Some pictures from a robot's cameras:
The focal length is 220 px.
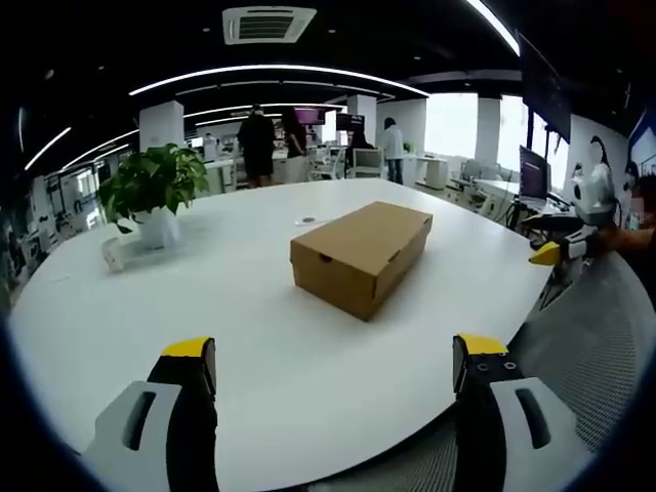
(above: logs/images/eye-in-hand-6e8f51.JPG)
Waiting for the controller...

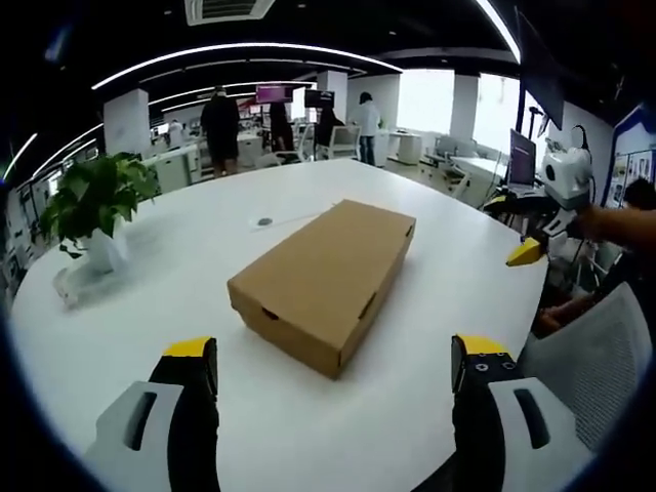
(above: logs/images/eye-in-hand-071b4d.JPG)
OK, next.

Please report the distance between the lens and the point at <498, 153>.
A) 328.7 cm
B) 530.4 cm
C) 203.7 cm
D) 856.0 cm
A
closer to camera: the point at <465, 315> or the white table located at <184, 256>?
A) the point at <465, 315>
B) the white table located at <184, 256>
A
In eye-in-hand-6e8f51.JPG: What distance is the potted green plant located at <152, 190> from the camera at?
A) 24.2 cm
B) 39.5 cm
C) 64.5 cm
B
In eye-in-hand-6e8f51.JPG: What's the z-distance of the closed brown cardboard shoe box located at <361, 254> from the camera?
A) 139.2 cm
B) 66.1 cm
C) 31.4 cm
C
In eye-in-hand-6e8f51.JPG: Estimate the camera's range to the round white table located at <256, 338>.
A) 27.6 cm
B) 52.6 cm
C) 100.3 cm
A
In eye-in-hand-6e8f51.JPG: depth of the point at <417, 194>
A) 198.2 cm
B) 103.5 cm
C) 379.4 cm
B
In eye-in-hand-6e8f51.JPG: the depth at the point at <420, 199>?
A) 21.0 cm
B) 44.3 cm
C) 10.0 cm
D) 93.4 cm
D
